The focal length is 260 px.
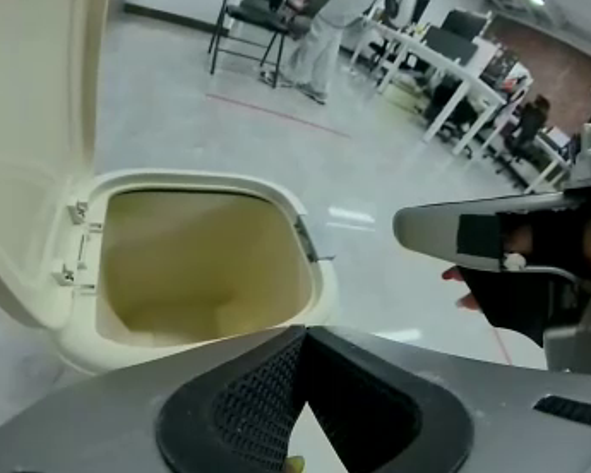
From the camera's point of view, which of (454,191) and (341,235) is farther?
(454,191)

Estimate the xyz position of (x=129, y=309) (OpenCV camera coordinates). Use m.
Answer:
(-0.301, 0.139, 0.427)

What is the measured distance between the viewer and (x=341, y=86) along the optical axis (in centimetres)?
222.3

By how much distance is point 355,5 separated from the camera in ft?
3.80

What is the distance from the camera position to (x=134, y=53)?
1.15m

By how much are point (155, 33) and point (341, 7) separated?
138.4cm

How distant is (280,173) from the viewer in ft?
3.25

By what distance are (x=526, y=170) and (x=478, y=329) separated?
3.76 meters

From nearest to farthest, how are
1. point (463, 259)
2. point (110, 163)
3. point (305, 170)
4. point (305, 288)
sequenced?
point (463, 259) → point (305, 288) → point (110, 163) → point (305, 170)

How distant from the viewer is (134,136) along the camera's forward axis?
31.23 inches

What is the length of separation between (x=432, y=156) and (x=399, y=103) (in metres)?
1.12

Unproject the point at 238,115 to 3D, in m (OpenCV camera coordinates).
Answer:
(-0.275, -0.576, 1.140)

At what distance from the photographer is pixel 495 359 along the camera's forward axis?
0.82 metres

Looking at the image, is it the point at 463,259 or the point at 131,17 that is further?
the point at 131,17

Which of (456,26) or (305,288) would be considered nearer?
(305,288)

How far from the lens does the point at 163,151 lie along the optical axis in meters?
0.81

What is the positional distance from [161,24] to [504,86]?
3.48 metres

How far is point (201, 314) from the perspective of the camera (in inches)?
19.56

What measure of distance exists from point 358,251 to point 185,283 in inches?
24.94

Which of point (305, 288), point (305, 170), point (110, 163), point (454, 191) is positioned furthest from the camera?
point (454, 191)

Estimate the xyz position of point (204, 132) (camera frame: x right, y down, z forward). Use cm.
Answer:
(-37.1, -41.4, 96.2)

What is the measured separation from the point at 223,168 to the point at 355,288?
0.60m

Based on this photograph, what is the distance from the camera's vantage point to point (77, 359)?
0.14 m
